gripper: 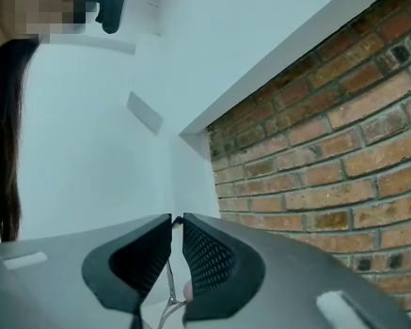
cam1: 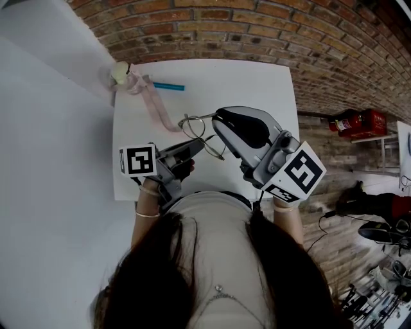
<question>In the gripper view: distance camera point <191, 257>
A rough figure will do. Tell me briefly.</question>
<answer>About 10 centimetres.</answer>
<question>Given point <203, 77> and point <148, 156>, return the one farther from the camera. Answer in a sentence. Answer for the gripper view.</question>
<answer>It would be point <148, 156>.</answer>
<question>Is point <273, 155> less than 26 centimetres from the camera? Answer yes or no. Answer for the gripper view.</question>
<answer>no</answer>
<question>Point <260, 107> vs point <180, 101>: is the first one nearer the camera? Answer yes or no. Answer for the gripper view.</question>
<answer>yes</answer>
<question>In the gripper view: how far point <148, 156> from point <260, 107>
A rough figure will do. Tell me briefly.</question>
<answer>About 51 centimetres apart.</answer>
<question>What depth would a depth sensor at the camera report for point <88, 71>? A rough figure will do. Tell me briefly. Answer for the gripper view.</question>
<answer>Close to 51 centimetres.</answer>
